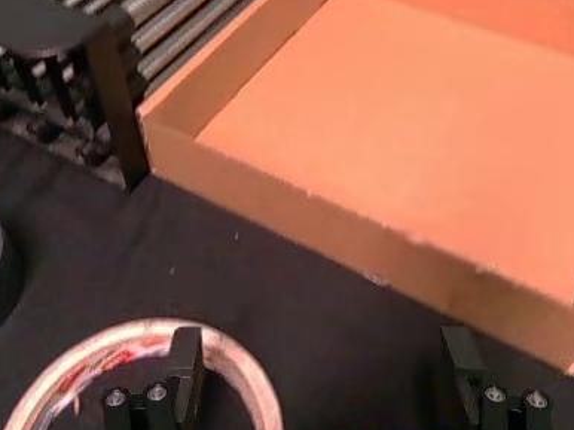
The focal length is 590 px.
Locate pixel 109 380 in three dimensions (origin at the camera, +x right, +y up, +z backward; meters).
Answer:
(-0.064, -0.060, -0.219)

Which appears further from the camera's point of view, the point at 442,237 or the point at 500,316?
the point at 442,237

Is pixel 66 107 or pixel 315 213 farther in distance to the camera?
pixel 66 107

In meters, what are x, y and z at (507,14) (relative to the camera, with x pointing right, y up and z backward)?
(0.131, 0.119, -0.334)

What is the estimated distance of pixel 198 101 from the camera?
0.282m

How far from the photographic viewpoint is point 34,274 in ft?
0.811

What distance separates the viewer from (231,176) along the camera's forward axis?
243 millimetres

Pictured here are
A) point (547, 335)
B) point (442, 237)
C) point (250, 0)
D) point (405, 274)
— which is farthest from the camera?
point (250, 0)

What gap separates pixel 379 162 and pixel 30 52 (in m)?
0.159

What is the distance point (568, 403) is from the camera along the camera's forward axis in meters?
0.209

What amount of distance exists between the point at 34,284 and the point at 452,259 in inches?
6.54

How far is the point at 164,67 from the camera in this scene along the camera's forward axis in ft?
0.882

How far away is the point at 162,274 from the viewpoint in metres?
0.246

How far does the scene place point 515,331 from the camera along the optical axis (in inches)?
8.49

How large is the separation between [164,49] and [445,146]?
0.142 metres

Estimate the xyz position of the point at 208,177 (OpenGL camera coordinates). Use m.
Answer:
(-0.034, 0.016, -0.254)

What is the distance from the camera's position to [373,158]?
0.283 m

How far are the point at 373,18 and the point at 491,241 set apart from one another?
173mm

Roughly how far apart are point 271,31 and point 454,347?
21.1 cm

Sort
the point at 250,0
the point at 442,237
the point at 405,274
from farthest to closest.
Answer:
the point at 250,0 → the point at 442,237 → the point at 405,274

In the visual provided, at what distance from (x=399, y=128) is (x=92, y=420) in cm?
19.0

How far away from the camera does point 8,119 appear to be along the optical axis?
299 millimetres

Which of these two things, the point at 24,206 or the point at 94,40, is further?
the point at 24,206
